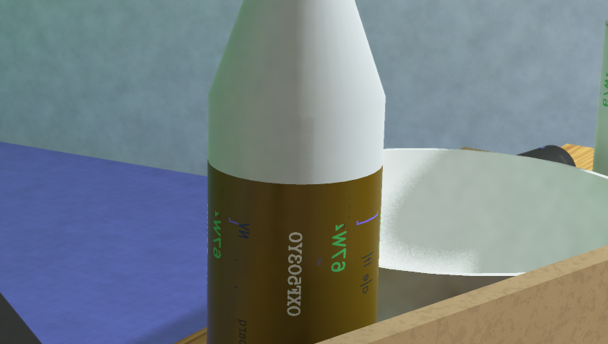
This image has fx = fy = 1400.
Along the camera's viewing axis, pixel (98, 45) is 3.680 m out.
The camera is separated from pixel (234, 102) by 0.453 m.
Measured from the camera, pixel (231, 263) is 0.468 m away.
In camera coordinates, pixel (319, 128) has a depth of 0.448 m.
